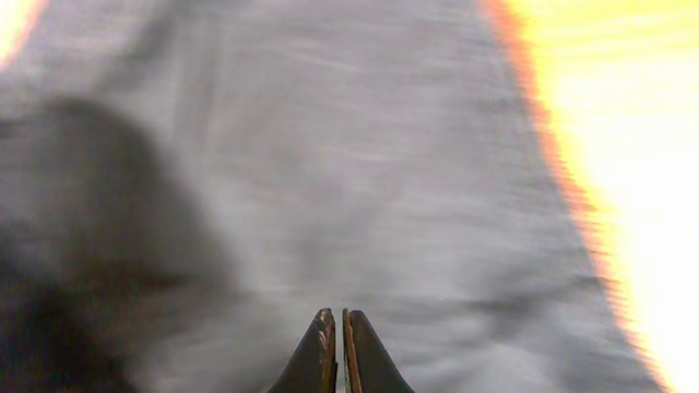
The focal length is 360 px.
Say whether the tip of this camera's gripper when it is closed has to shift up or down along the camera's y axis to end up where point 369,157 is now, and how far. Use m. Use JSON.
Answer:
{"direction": "up", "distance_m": 0.050}

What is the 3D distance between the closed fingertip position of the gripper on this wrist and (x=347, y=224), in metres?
0.065

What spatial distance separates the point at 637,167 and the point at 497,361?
0.090 metres

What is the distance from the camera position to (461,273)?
0.471ft

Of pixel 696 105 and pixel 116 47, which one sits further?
pixel 116 47

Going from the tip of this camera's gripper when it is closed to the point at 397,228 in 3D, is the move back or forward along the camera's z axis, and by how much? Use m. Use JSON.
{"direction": "forward", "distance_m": 0.055}

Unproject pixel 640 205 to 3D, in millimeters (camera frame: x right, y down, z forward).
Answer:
(96, 3, 115)

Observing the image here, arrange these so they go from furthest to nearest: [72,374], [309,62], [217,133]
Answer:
1. [72,374]
2. [217,133]
3. [309,62]

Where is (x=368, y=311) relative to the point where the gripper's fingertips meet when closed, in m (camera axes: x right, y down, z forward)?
(0.011, 0.019, 0.070)

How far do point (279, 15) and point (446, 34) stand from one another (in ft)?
0.237

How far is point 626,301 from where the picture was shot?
0.401 feet

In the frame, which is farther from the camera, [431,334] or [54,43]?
[54,43]

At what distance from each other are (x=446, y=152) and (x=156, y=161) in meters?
0.156

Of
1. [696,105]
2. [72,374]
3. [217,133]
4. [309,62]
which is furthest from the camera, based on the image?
[72,374]

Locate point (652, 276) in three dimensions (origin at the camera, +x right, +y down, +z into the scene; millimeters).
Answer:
(103, 27, 117)

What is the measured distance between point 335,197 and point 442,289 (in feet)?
0.197

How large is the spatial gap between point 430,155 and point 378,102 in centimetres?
3.0

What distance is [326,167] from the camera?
154 mm

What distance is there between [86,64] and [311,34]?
0.149m

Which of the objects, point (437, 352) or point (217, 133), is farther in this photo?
point (217, 133)

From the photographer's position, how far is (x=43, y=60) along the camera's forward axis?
8.70 inches

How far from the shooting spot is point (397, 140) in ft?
0.465

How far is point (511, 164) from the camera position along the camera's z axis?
0.419 ft

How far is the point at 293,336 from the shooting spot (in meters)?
0.177

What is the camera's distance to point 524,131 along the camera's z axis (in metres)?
0.124

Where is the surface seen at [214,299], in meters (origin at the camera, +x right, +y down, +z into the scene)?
(-0.072, 0.057, 0.193)

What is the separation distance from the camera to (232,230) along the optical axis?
184 millimetres
